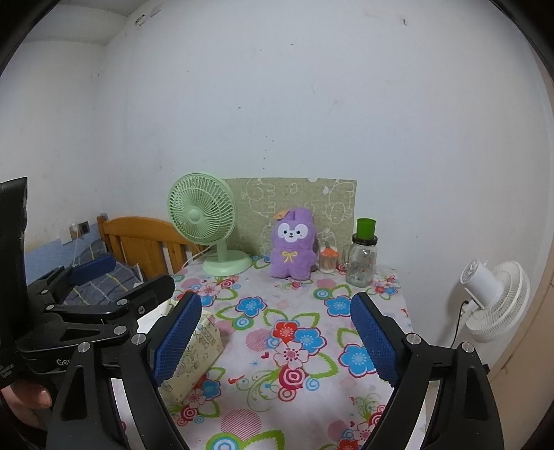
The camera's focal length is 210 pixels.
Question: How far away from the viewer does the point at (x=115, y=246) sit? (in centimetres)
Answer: Around 109.4 centimetres

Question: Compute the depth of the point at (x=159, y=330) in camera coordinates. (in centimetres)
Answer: Around 7.2 centimetres

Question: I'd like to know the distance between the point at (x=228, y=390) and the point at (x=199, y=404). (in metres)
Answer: Around 0.056 metres

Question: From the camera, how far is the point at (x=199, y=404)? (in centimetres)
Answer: Around 24.4 centimetres

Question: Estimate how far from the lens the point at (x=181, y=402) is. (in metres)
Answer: Around 0.241 metres

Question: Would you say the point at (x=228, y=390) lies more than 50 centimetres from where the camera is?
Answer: No

